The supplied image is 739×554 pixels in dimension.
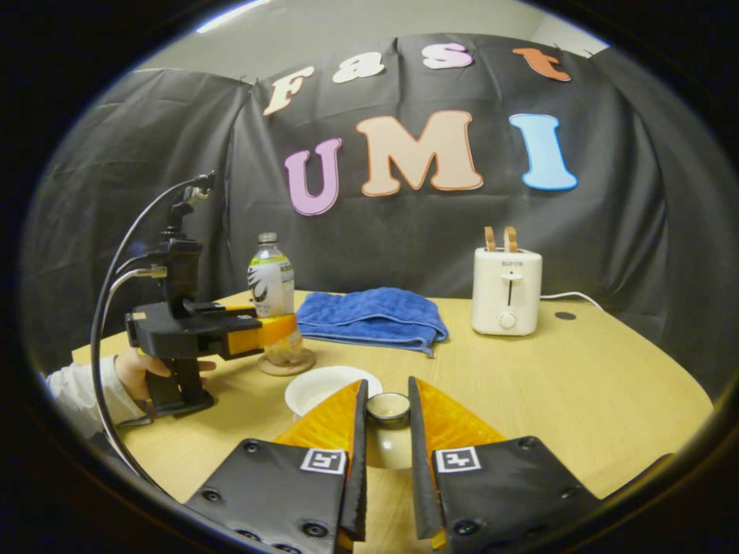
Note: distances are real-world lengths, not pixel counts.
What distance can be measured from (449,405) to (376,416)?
0.039 metres

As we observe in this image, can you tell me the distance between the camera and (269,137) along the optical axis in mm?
917

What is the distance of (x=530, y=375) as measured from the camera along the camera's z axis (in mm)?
271

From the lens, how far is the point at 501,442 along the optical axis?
5.9cm

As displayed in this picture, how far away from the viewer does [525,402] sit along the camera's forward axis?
8.61 inches

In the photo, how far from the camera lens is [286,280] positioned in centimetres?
31.7

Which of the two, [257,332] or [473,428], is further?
[257,332]

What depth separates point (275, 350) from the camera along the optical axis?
328 mm

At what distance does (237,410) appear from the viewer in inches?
9.29

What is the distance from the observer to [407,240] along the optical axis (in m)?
0.787

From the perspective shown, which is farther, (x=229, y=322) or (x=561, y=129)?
(x=561, y=129)

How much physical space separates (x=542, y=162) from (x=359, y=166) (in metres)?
0.596

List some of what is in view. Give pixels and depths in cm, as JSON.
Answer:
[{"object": "pale teacup lid", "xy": [388, 406], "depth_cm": 11.8}, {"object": "bottle", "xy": [272, 288], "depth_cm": 30.2}, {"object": "wooden table", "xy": [590, 369], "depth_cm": 23.7}, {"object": "white teacup", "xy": [324, 387], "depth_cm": 20.9}, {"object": "folded blue towel", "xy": [370, 315], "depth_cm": 46.8}, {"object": "white toaster", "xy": [506, 291], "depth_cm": 39.3}]

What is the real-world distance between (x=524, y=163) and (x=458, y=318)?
0.558m

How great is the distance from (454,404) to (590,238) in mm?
692

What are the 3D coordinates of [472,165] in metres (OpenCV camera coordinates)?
(0.305, -0.389, 0.639)

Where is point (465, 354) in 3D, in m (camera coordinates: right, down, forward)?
(0.157, 0.145, 0.369)

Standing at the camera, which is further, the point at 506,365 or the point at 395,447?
the point at 506,365
